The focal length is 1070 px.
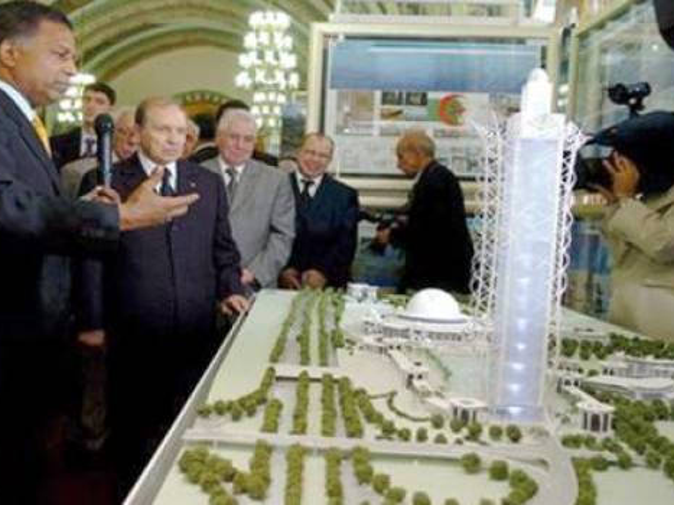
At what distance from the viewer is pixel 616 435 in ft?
6.82

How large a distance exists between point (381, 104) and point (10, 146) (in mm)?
4162

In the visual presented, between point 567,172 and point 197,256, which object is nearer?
point 567,172

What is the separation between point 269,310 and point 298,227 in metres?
1.83

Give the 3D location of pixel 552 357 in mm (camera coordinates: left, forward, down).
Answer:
(-542, 2707, 264)

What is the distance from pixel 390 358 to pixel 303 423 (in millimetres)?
923

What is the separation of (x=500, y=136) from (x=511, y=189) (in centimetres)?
19

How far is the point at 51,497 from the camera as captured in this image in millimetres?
4737

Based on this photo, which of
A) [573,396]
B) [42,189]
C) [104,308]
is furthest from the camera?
[104,308]

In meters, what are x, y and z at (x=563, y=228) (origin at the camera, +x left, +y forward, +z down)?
(-0.47, 2.21, -0.05)

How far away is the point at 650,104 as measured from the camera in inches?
223

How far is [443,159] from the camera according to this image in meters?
6.82

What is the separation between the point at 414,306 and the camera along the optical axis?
3.36 meters

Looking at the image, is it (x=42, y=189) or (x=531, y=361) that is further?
(x=42, y=189)

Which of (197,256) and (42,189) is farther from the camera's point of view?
(197,256)

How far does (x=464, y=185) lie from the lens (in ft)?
22.4

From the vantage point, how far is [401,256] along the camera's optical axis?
6.52 metres

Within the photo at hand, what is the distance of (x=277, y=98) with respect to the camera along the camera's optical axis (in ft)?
70.1

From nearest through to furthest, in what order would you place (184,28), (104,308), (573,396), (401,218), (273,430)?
(273,430) → (573,396) → (104,308) → (401,218) → (184,28)

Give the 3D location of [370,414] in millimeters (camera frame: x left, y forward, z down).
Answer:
(-66, 2124, 322)

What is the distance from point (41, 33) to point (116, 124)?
2591 mm

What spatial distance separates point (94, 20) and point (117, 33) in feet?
8.34

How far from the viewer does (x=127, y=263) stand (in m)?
3.95
